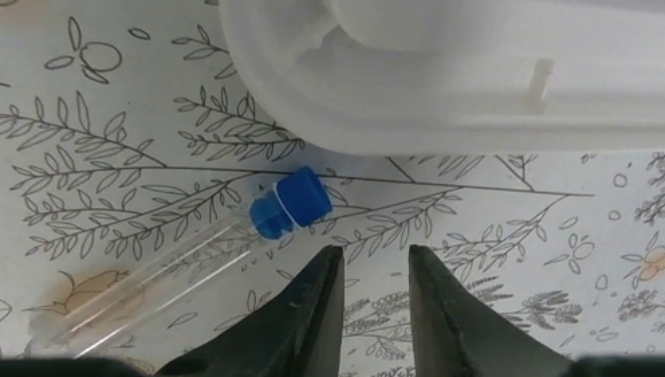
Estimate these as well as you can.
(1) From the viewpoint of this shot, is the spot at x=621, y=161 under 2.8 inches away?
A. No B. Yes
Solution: A. No
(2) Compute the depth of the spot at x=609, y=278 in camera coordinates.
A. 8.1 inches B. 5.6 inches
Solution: A. 8.1 inches
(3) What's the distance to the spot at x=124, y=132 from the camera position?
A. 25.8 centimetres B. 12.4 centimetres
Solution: B. 12.4 centimetres
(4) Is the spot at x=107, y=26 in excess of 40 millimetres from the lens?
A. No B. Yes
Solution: B. Yes
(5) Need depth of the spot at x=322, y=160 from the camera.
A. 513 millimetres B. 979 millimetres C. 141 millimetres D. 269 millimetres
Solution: C. 141 millimetres
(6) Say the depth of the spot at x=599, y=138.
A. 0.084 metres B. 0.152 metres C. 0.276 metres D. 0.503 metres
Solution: B. 0.152 metres
